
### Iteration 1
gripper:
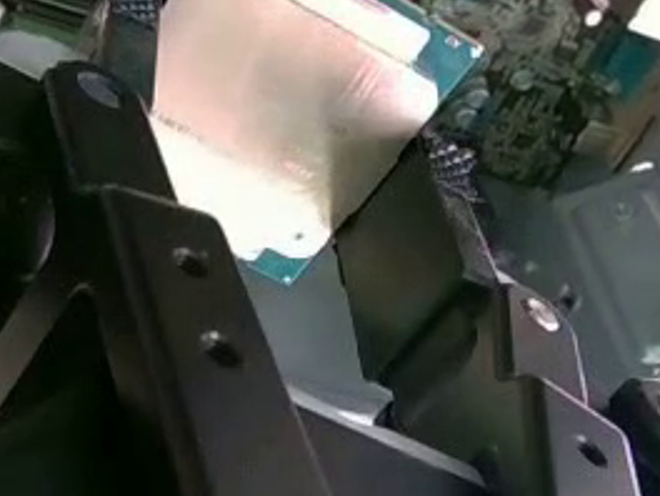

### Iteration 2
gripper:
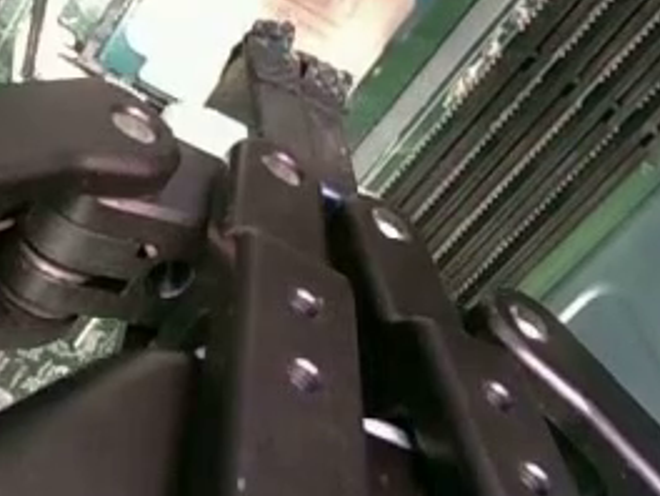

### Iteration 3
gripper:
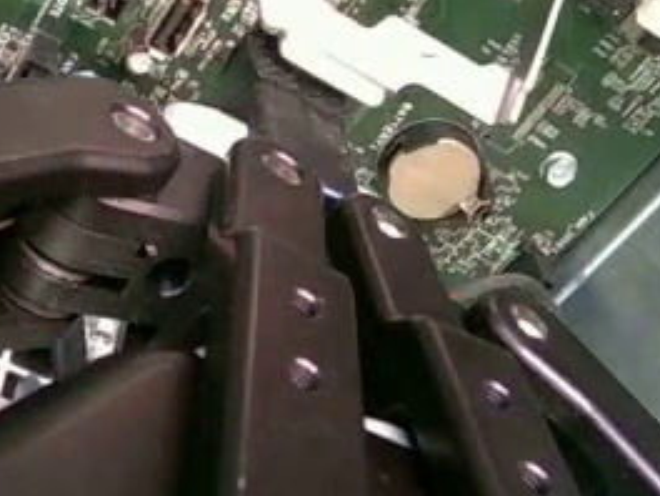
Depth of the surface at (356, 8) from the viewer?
7.6 inches
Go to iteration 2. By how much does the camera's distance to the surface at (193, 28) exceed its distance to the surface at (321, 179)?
2.0 inches
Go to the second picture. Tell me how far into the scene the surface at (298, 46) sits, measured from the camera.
7.2 inches
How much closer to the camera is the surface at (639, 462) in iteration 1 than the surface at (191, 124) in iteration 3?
0.9 inches
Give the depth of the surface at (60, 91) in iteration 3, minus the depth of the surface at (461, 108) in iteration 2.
-3.6 inches
